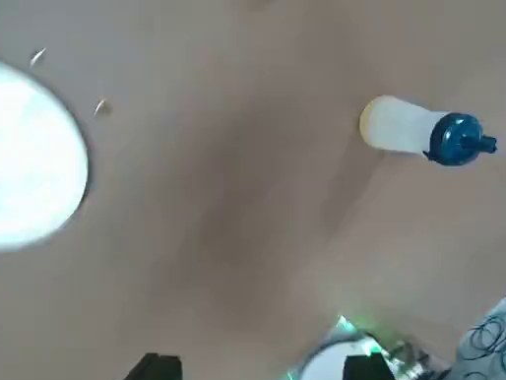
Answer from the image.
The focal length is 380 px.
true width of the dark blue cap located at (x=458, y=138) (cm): 6.2
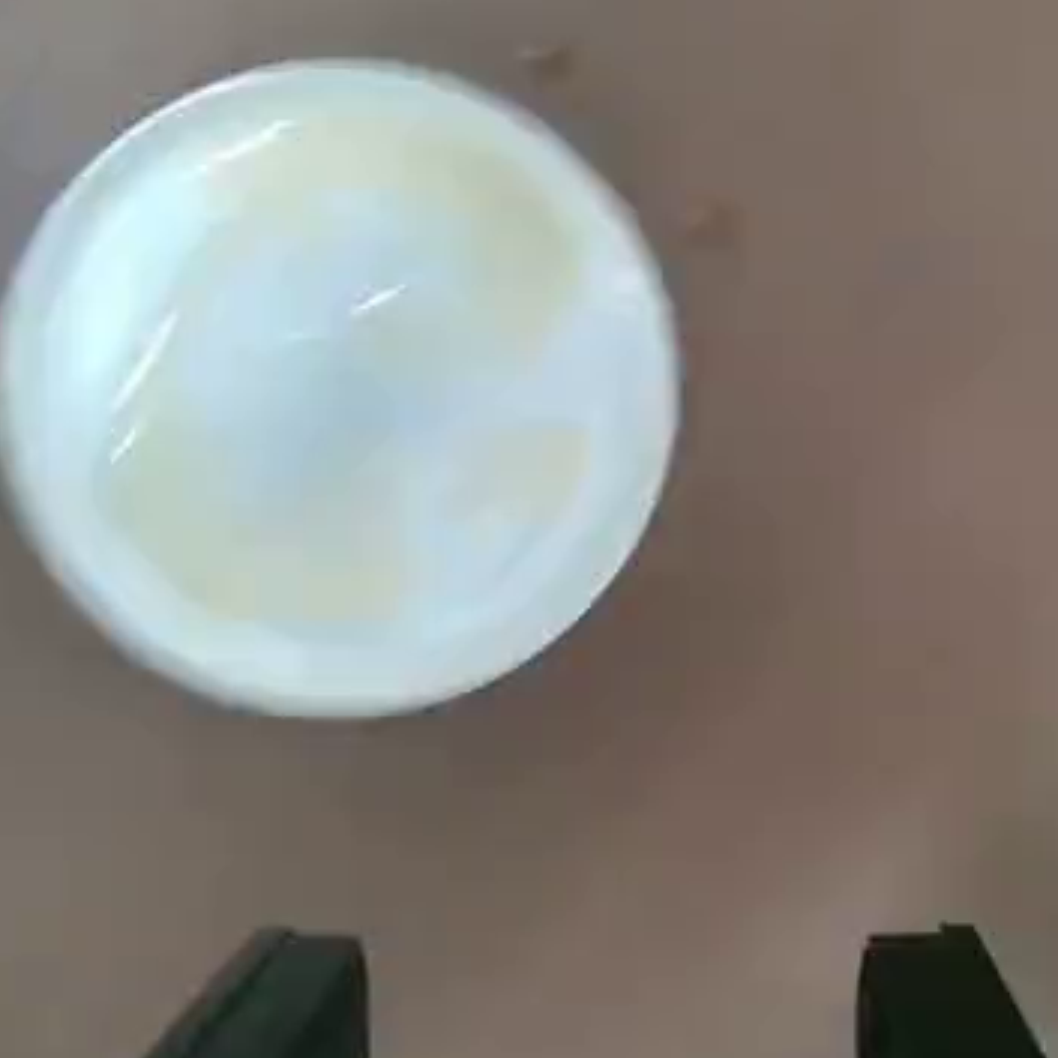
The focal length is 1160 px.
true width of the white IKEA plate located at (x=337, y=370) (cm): 18.8
